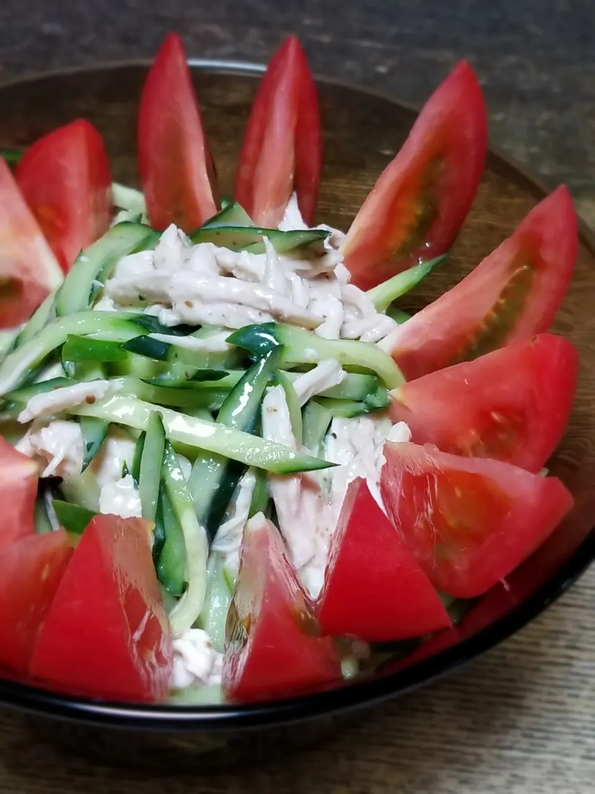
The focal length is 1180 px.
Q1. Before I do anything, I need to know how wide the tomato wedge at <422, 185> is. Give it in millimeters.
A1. 24 mm

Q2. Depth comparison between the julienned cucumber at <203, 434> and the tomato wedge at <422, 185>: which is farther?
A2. The tomato wedge

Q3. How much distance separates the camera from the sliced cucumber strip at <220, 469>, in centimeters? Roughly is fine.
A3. 26 cm

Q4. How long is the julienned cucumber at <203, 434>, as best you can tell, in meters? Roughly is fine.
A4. 0.06 m

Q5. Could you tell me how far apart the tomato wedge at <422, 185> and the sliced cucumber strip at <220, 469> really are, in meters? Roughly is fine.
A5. 0.10 m

